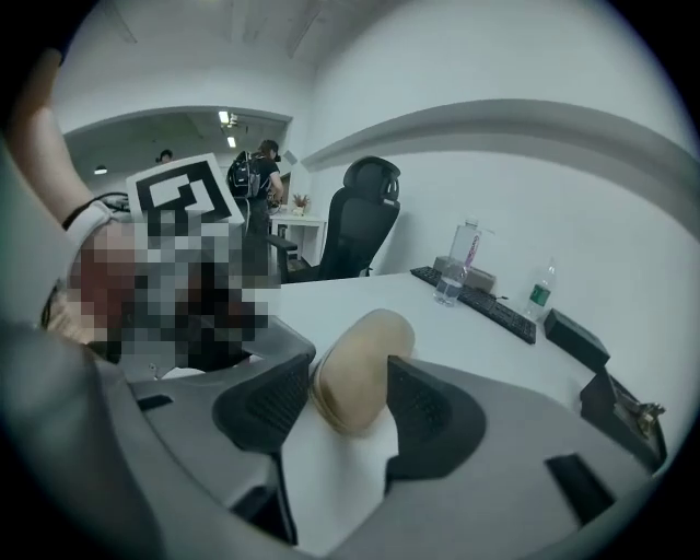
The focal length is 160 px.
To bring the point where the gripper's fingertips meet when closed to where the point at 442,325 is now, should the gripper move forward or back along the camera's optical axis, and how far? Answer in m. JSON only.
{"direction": "forward", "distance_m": 0.214}

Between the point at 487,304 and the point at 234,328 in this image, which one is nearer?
the point at 234,328

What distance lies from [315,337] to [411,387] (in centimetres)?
18.6

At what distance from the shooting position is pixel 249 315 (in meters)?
0.102

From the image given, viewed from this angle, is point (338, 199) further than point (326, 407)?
Yes

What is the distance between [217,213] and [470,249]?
0.443 m

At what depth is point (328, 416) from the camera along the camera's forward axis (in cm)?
10.9

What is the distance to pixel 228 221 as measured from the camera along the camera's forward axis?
0.090 meters

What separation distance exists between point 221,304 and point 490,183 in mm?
892

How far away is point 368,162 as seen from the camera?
587 mm

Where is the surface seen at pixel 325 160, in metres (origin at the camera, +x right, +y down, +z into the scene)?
(-0.269, -1.367, 1.718)

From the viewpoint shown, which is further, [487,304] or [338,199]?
[338,199]

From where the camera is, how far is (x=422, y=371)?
0.078m

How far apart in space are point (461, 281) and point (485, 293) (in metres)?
0.222

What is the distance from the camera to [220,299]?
92 millimetres

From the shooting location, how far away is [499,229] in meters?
0.518

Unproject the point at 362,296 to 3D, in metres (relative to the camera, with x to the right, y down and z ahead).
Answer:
(0.033, 0.048, 0.380)

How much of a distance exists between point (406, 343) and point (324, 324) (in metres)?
0.147

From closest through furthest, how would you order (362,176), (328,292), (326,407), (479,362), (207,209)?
(207,209)
(326,407)
(479,362)
(328,292)
(362,176)

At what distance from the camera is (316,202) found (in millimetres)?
2004

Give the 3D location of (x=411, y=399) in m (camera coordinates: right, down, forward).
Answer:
(0.036, 0.071, 0.079)

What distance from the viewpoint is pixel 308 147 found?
5.794 ft

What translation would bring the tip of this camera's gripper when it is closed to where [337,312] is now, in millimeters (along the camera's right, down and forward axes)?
(-14, 16, 204)

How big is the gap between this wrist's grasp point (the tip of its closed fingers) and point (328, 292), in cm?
26.8

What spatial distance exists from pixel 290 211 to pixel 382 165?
171.9cm

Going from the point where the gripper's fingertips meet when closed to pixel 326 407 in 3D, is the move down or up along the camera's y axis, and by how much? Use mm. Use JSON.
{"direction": "down", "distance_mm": 51}

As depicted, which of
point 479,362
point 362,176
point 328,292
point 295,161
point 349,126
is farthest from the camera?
point 295,161
